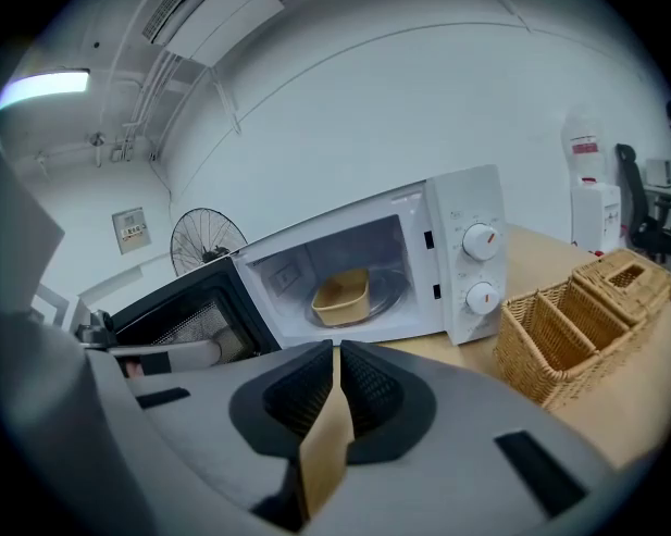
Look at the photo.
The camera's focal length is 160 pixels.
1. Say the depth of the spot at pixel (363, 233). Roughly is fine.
Roughly 49cm.
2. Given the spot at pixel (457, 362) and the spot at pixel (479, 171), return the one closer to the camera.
It's the spot at pixel (479, 171).
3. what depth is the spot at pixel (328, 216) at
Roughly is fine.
About 22cm from the camera.
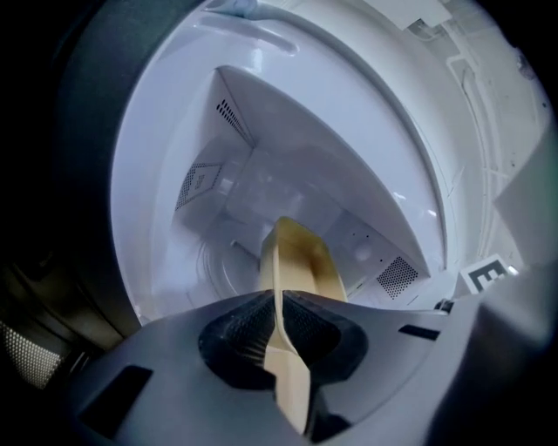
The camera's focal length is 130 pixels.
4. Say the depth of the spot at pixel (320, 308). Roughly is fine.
Roughly 7cm.
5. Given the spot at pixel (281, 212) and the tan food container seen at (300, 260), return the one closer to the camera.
It's the tan food container seen at (300, 260).
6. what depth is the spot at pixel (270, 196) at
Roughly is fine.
About 32cm from the camera.
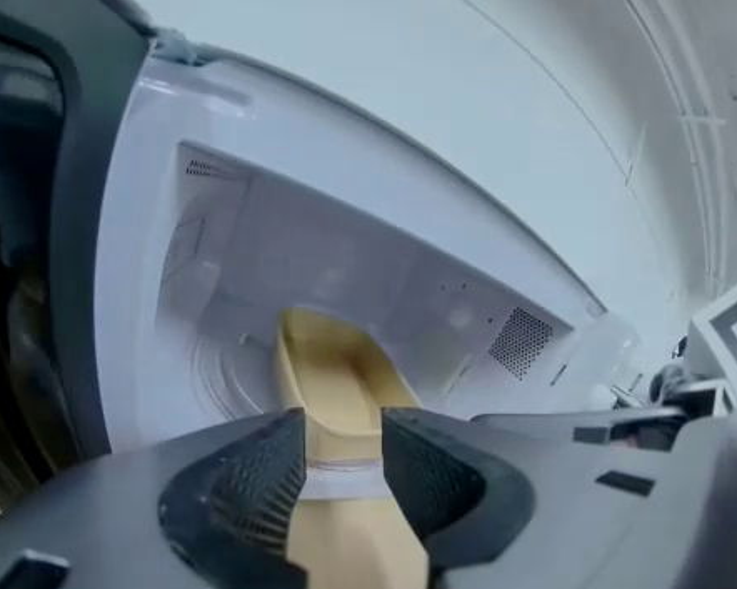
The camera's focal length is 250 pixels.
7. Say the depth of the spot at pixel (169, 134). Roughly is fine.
Roughly 6cm.
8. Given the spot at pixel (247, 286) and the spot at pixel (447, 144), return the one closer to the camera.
It's the spot at pixel (447, 144).
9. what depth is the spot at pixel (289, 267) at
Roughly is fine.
About 36cm from the camera.
